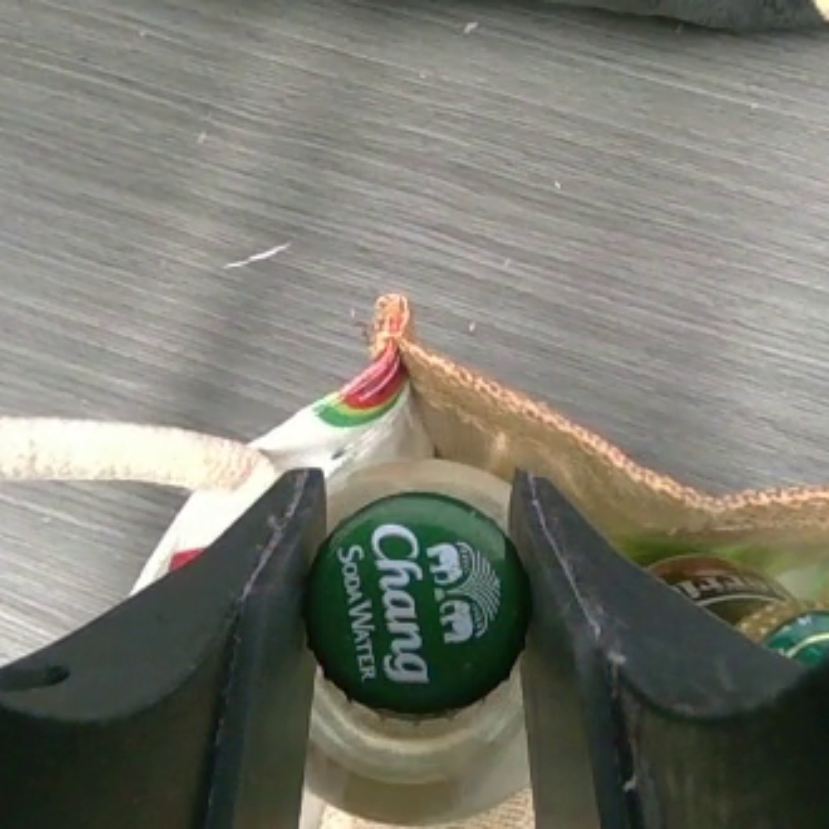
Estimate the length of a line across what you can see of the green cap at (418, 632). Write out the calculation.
True span ≈ 2.6 cm
Opposite edges: (418, 493), (418, 714)
Span in pixels = 714 - 493 = 221 px
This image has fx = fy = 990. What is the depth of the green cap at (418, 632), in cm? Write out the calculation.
Depth = focal length × true span / span in pixels = 990 × 2.6 / 221 = 11.6 cm
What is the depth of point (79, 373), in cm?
35.3
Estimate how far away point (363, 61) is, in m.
0.382
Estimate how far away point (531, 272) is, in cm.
35.3
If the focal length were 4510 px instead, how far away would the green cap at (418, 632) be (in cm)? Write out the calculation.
Depth = focal length × true span / span in pixels = 4510 × 2.6 / 221 = 53.1 cm
